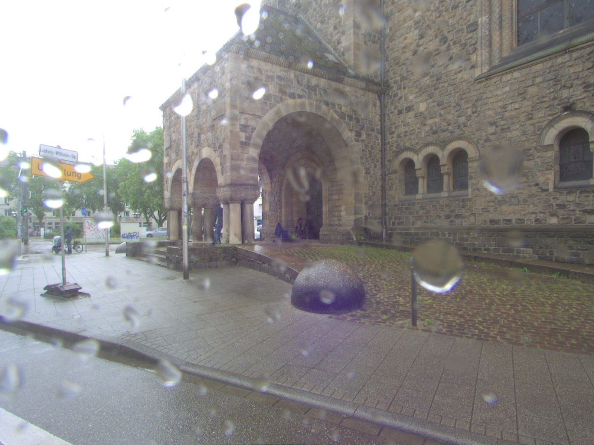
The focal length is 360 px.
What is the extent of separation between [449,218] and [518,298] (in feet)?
23.3

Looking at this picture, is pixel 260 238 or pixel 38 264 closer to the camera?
pixel 38 264

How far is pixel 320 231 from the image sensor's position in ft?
58.5

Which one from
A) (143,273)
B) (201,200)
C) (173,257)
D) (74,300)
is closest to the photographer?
(74,300)

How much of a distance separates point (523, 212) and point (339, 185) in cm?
643

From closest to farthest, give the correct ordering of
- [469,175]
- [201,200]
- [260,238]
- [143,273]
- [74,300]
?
1. [74,300]
2. [143,273]
3. [469,175]
4. [201,200]
5. [260,238]

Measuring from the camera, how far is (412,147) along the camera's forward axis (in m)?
14.5

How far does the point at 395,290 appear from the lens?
6.97 metres

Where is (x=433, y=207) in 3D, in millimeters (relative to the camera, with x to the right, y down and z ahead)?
(5005, -535, 13752)

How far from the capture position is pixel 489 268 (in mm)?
9471

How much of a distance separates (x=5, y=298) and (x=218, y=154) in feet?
23.2

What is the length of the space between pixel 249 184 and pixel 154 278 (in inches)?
164

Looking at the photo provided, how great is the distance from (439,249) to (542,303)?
5.57 meters

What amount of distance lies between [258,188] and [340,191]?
449cm

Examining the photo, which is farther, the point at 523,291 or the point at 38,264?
the point at 38,264

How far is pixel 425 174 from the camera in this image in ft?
46.9

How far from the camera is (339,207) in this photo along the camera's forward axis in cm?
1524

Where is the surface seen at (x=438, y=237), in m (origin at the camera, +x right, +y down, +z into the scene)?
(5.09, 0.53, 13.46)

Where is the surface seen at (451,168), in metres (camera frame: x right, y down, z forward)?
(5.57, -1.88, 13.50)

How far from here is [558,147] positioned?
35.7ft

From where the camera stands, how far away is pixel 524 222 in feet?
37.3

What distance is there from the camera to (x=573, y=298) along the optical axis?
6422 mm

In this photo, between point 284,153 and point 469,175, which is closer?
point 469,175
